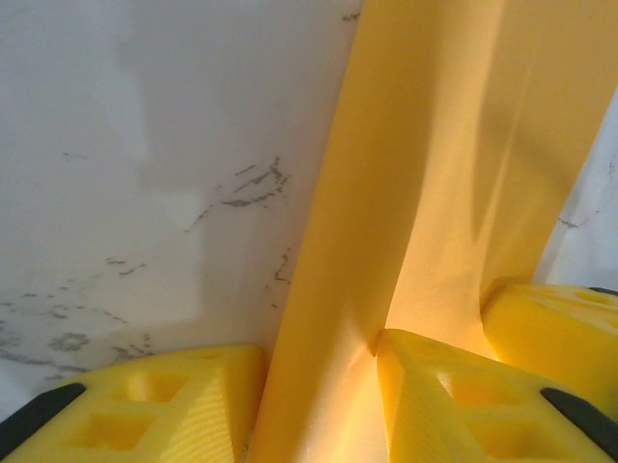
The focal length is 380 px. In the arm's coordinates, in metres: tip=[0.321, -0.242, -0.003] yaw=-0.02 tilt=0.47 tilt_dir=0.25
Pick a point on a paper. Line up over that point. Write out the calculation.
Paper: pixel (415, 174)
Where the gripper would land: (311, 347)
Error right in the picture ≈ 0.020 m
Error up in the picture ≈ 0.044 m
Picture right, in the arm's axes = (cos(yaw), sin(yaw)) = (cos(-0.02), sin(-0.02)) = (1.000, -0.020)
Picture up, in the arm's axes = (-sin(yaw), cos(yaw)) = (0.020, 1.000)
Move = error right * picture right + error up * picture up = 0.020 * (1.000, -0.020) + 0.044 * (0.020, 1.000) = (0.021, 0.044) m
Goal = tip + move = (0.321, -0.242) + (0.021, 0.044) = (0.342, -0.198) m
Distance to move = sqrt(0.021^2 + 0.044^2) = 0.049 m
Lined up before the move (within 0.02 m)? 0.049 >= 0.02, so no
